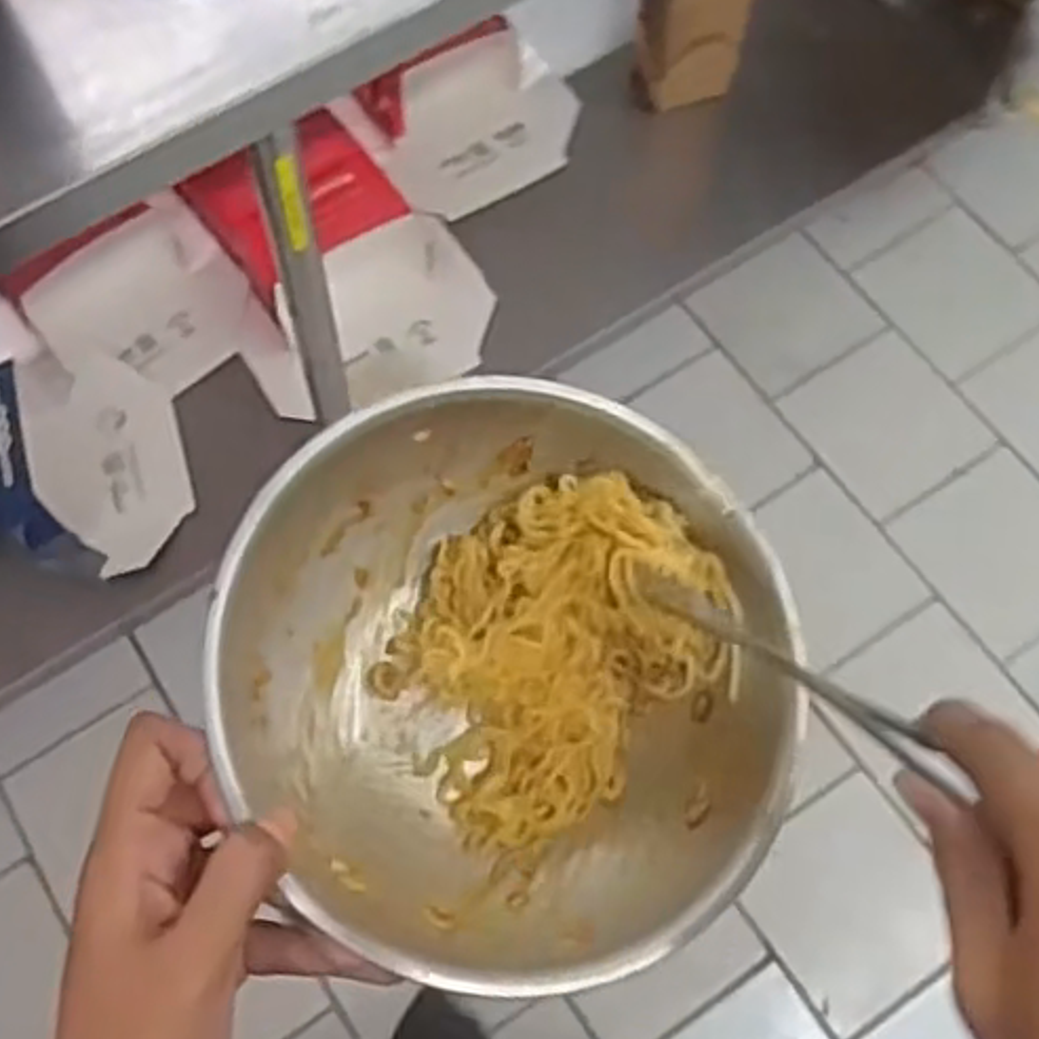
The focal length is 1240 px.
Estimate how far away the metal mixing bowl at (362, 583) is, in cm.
43.4
